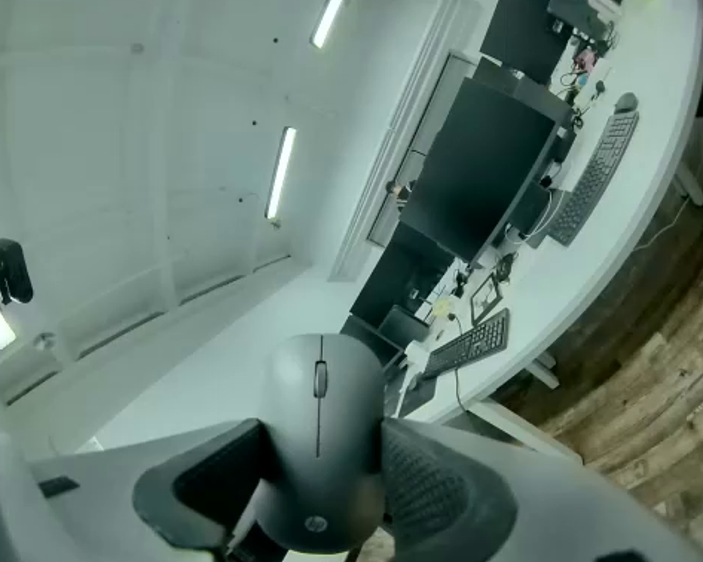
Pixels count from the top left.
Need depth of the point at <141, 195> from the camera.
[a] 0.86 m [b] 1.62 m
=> [b]
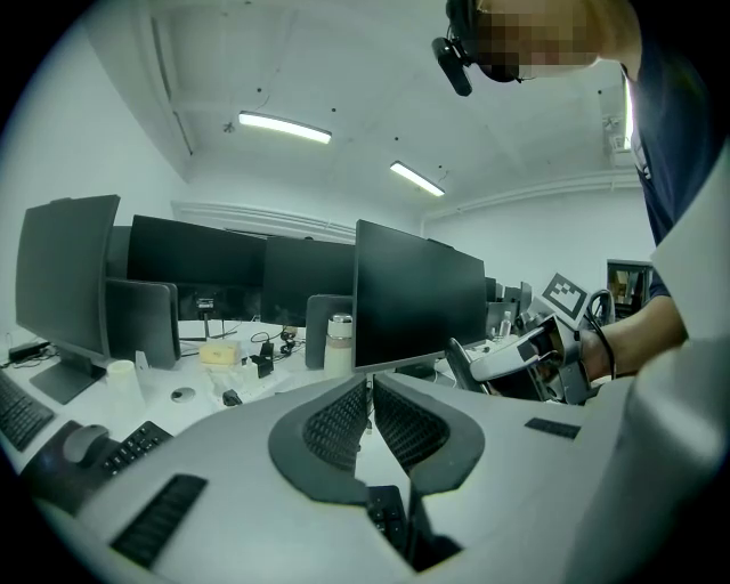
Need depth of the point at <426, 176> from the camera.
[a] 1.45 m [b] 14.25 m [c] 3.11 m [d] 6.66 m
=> [c]
